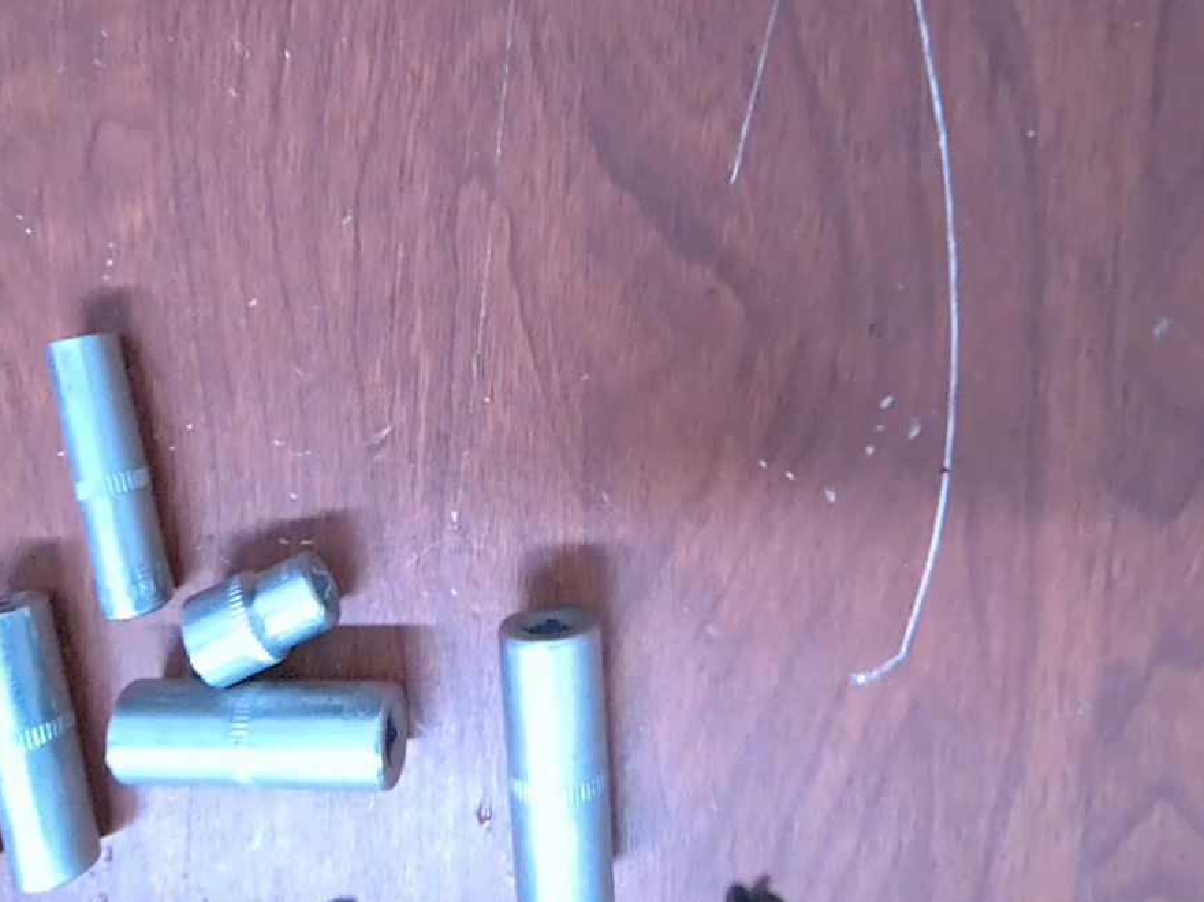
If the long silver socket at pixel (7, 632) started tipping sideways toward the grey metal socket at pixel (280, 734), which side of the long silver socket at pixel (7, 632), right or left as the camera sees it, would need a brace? Right.
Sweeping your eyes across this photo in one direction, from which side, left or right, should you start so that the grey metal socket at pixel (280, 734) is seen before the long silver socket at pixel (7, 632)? Right.
